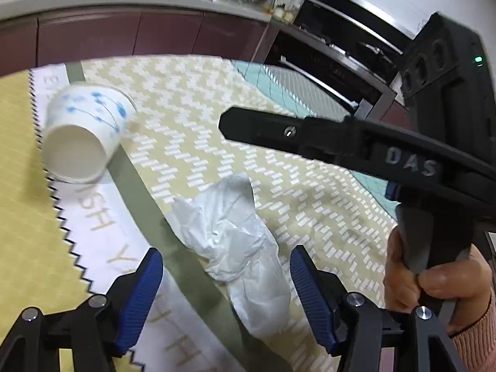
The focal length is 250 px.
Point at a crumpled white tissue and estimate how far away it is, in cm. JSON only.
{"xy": [235, 246], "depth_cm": 14.4}
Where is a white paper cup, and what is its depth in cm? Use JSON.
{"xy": [87, 136], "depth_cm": 14.6}
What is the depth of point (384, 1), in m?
1.232
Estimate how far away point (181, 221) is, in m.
0.165
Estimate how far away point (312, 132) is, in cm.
9.7
